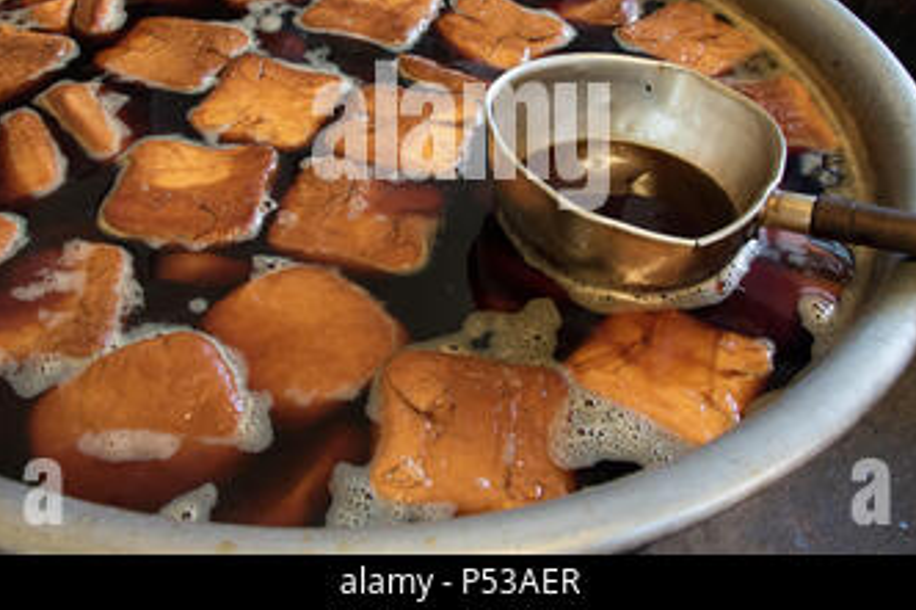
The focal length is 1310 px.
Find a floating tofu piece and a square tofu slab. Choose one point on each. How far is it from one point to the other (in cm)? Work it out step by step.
Floating tofu piece: at (147, 423), depth ≈ 61.5 cm
Square tofu slab: at (467, 431), depth ≈ 62.6 cm
Offset in the image plane ≈ 15.0 cm
Depth offset = 62.6 - 61.5 = 1.1 cm
Distance = √(offset in the image plane² + depth offset²) = √(15.0² + 1.1²) = 15.0 cm
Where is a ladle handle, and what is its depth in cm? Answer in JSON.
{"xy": [911, 233], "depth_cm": 62.8}
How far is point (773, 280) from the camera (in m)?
0.706
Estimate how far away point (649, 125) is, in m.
0.767
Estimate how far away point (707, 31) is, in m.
0.898
